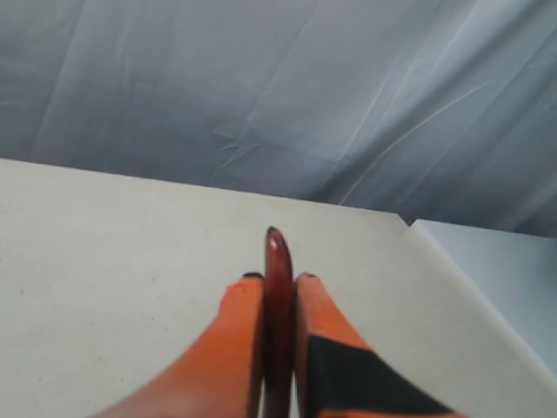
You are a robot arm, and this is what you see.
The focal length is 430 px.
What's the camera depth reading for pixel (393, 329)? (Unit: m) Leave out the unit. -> 0.488
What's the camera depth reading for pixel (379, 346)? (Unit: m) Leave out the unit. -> 0.448
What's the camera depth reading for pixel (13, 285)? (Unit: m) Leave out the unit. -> 0.274
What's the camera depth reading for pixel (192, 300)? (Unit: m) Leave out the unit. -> 0.350
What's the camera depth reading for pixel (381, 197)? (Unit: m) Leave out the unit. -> 0.902
